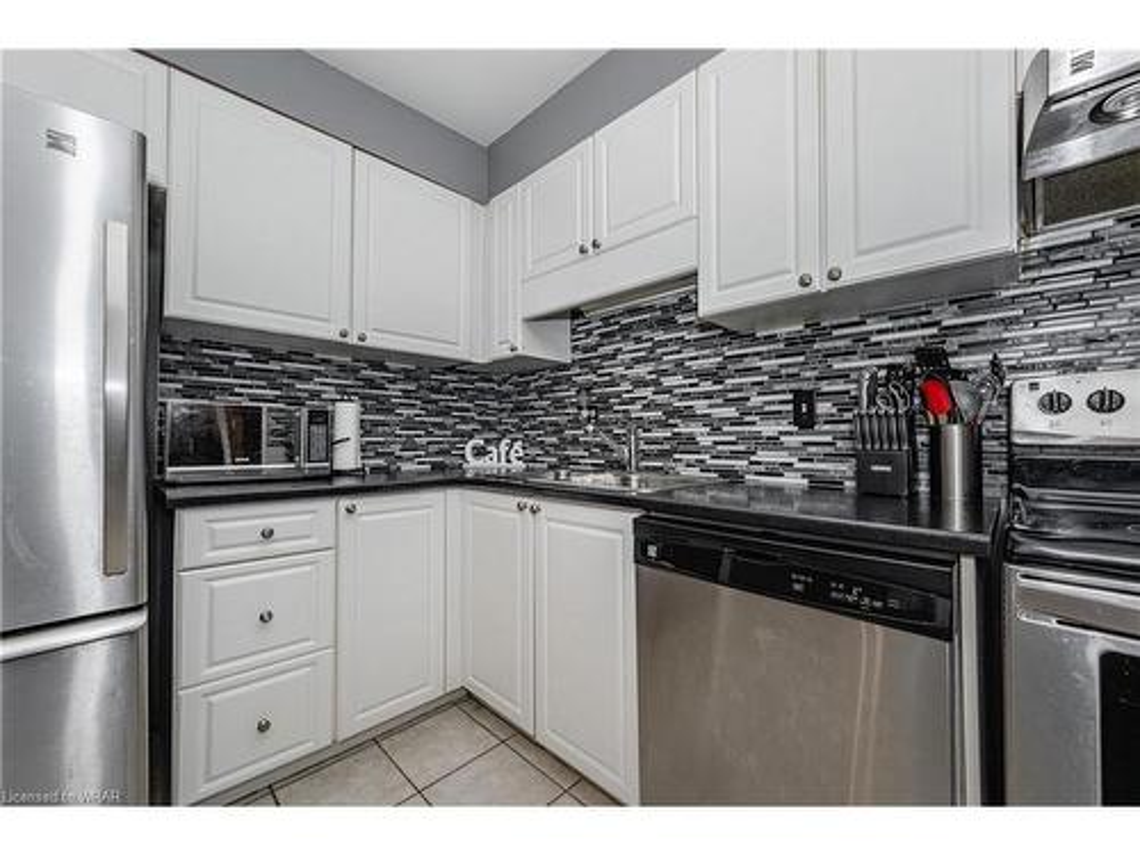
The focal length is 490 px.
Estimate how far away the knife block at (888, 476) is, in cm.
129.5
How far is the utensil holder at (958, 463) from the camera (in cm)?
121.4
